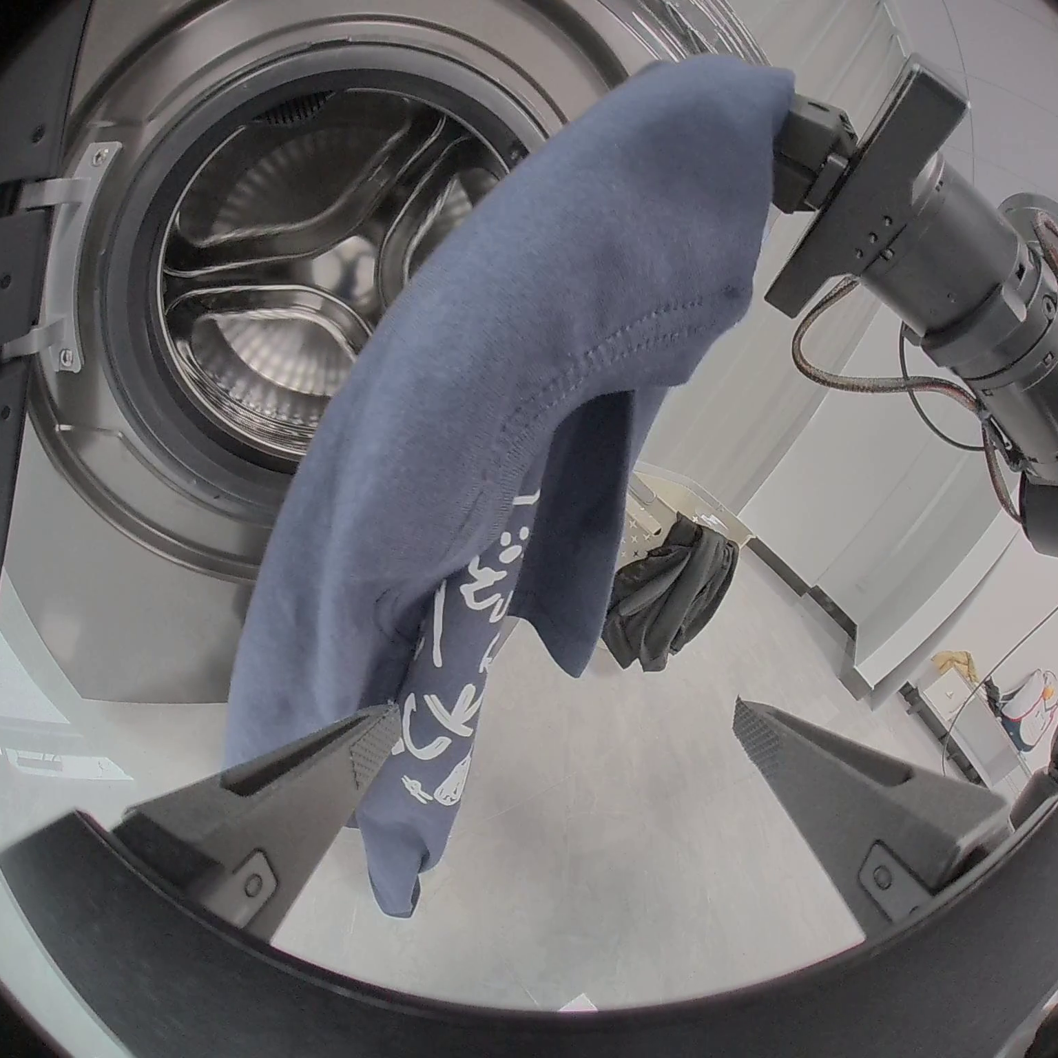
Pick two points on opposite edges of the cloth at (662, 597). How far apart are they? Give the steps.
Physical size ≈ 31.2 cm
Opposite edges: (611, 651), (722, 535)
Size in the image = √((722 − 611)² + (651 − 535)²) = 161 px
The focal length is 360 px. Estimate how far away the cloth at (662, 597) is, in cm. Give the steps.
Depth = focal length × physical size ÷ size in the image = 360 × 31.2 ÷ 161 = 69.8 cm
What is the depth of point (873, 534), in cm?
174.0
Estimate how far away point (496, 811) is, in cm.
41.2
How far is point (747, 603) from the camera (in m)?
1.515
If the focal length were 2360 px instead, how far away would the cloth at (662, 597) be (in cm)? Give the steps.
Depth = focal length × physical size ÷ size in the image = 2360 × 31.2 ÷ 161 = 457.3 cm
